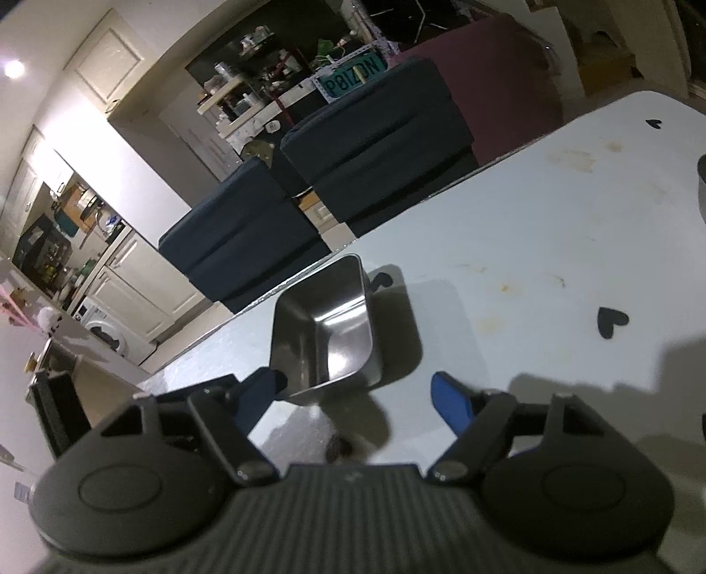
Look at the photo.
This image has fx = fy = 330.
Prompt: If I'm looking through this camera, how far away is the table @ (530, 247)?
Response: 25.2 cm

Prompt: If I'm looking through this camera, how far away is the surface at (128, 202)?
Response: 162.1 cm

Prompt: If I'm looking through this camera, how far away is the surface at (486, 268)?
Response: 26.7 cm

Prompt: If I'm looking through this camera, how far away is the surface at (437, 357)?
Response: 24.4 cm

Prompt: If I'm looking through this camera, how far away is the surface at (528, 293)?
Response: 22.9 cm

Prompt: If I'm looking through this camera, how far away is the surface at (129, 303)?
Response: 216.9 cm

Prompt: what's the real distance the surface at (210, 311) to the table @ (530, 247)
Response: 232.0 cm

Prompt: From the camera, how far is the surface at (414, 154)?
Response: 64.4 cm

